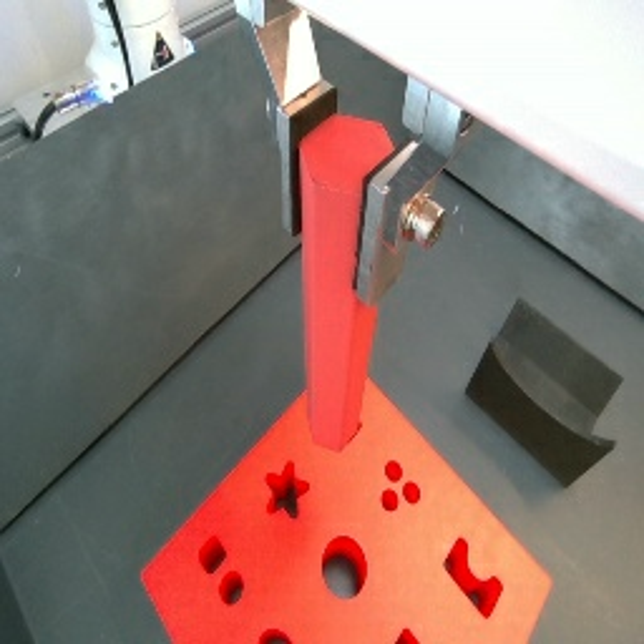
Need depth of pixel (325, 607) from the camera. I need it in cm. It's roughly 29.4 centimeters from the lens.
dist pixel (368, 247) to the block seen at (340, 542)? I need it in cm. My estimate is 25.6 centimeters.
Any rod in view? yes
